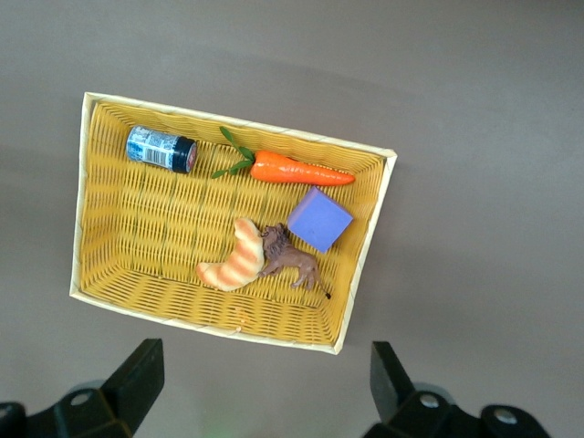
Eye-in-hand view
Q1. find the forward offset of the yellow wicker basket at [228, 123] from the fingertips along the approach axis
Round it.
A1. The yellow wicker basket at [228, 123] is 11 in ahead.

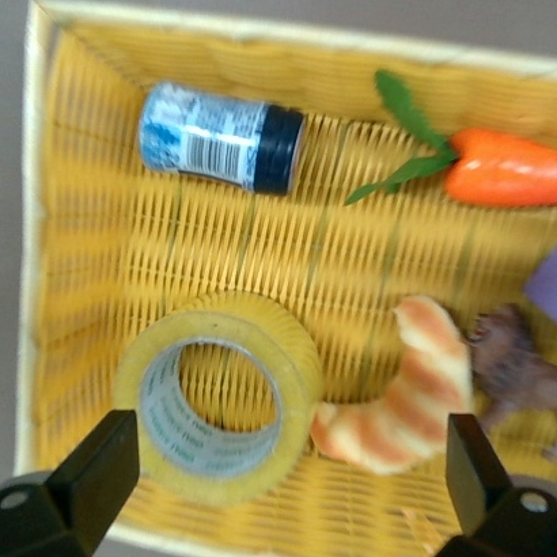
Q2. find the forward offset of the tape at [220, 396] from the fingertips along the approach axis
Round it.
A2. The tape at [220, 396] is 7 in ahead.

